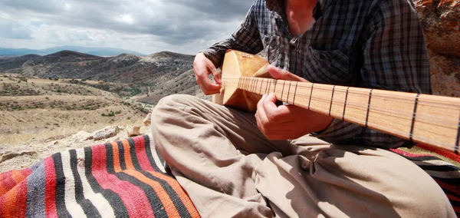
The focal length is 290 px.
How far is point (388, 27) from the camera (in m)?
0.710
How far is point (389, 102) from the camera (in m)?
0.457
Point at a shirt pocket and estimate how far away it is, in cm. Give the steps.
Position in the image: (328, 66)
Edge pixels: (302, 61), (355, 74)
Size in pixels = √((355 − 302)² + (74 − 61)²) = 55 px
Physical size ≈ 15.6 cm
Depth = focal length × physical size ÷ size in pixels = 290 × 15.6 ÷ 55 = 82.3 cm
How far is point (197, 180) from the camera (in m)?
0.767
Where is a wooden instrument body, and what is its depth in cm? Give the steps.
Position in the image: (236, 71)
Edge pixels: (233, 107), (247, 54)
Size in pixels = √((247 − 233)² + (107 − 54)²) = 55 px
Physical size ≈ 21.7 cm
Depth = focal length × physical size ÷ size in pixels = 290 × 21.7 ÷ 55 = 114.4 cm
